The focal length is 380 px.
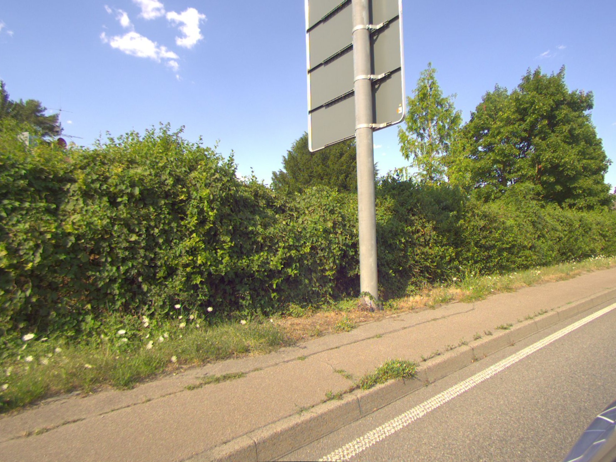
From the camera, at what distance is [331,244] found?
658 centimetres

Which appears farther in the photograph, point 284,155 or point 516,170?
point 516,170

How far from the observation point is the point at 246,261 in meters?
5.48

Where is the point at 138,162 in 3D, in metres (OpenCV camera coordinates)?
(-2.27, -0.88, 5.07)

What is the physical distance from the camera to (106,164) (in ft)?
15.9

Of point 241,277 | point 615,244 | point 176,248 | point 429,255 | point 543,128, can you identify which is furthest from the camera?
point 543,128

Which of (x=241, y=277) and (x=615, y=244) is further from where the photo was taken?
(x=615, y=244)

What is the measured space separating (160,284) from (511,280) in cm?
843

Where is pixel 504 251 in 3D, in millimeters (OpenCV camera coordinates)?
(5299, 542, 10376)

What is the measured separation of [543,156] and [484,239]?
14.3 m

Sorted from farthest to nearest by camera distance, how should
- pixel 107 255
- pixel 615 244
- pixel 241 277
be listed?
pixel 615 244
pixel 241 277
pixel 107 255

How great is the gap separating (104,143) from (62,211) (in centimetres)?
98

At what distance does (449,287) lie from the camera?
8608 millimetres

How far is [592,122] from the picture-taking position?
65.8ft

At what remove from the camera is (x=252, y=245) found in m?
5.59

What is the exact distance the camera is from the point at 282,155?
19819mm

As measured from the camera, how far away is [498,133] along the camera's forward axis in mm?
22472

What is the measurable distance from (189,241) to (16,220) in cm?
178

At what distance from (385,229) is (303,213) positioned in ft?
5.94

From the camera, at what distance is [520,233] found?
11.8 metres

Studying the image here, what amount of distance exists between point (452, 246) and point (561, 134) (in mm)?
16884

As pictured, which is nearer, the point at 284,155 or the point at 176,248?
the point at 176,248

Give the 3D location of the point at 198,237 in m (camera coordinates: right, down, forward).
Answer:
(-1.43, 0.08, 4.96)
